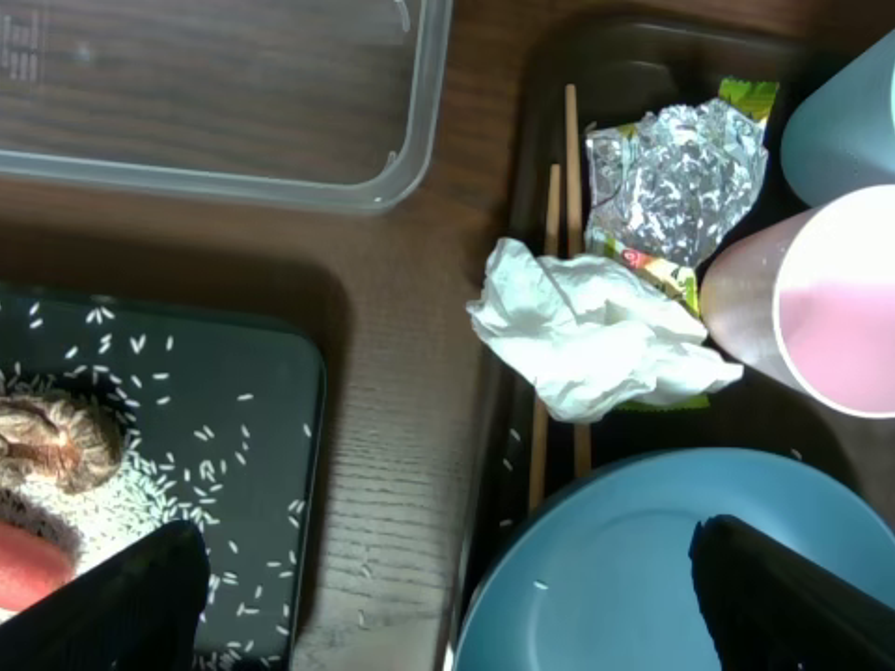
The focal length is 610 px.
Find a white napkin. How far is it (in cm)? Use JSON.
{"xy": [586, 328], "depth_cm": 24.5}
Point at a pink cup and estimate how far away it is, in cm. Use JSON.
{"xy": [851, 297], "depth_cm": 24.4}
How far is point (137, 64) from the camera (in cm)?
26.6
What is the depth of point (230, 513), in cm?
27.9
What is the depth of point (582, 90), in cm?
27.0
